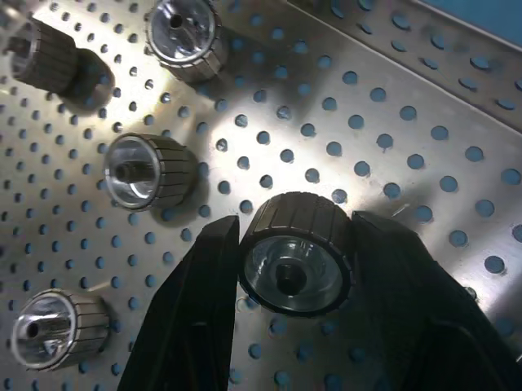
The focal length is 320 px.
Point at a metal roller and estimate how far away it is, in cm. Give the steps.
Pixel: (149, 170)
Edges: (104, 171), (196, 171)
Apparent size = 196 − 104 = 92 px
Real size ≈ 4.1 cm
Depth = focal length × real size ÷ apparent size = 320 × 4.1 ÷ 92 = 14.3 cm
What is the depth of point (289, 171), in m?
0.141
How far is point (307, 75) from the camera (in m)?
0.142
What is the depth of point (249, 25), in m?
0.154
